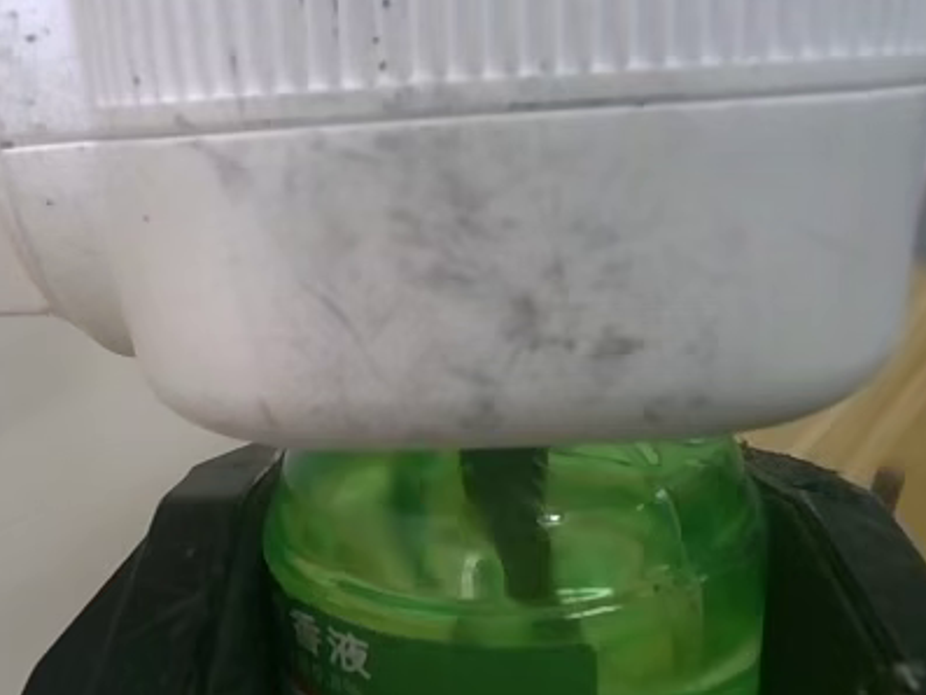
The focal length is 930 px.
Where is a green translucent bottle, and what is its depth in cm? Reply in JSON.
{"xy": [521, 630], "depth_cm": 6.3}
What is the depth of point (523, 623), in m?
0.063
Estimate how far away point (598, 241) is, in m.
0.052
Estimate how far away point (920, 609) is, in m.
0.064
